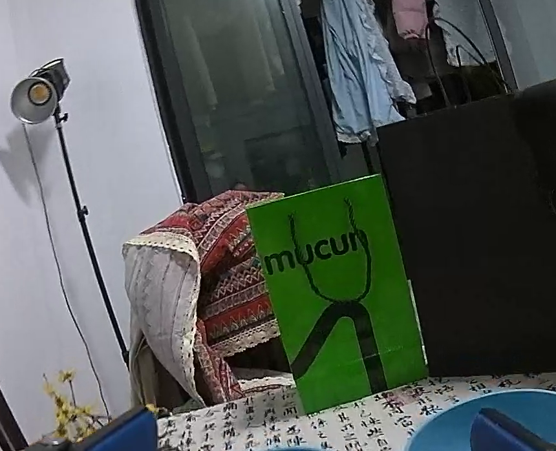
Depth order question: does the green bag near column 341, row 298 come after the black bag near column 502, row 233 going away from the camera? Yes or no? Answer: Yes.
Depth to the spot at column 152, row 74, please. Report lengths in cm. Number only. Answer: 204.3
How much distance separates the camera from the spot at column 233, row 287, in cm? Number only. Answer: 116.5
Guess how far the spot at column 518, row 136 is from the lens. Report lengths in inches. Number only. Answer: 18.9
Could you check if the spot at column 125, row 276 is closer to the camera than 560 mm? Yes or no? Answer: No.
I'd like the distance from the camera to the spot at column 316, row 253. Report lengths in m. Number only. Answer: 0.587
